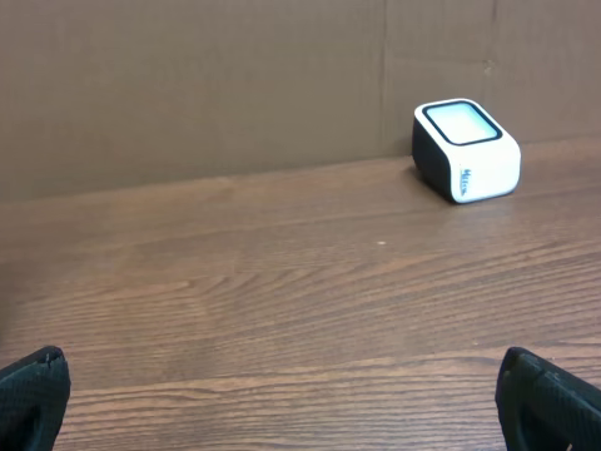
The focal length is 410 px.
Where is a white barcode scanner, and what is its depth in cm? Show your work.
Position in the image: (467, 157)
Edge pixels: (412, 150), (518, 150)
Apparent span = 518 - 412 = 106 px
Actual span ≈ 12.1 cm
Depth = focal length × actual span / apparent span = 410 × 12.1 / 106 = 46.8 cm
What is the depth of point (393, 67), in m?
0.560
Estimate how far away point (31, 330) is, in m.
0.371
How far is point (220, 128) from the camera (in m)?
0.603
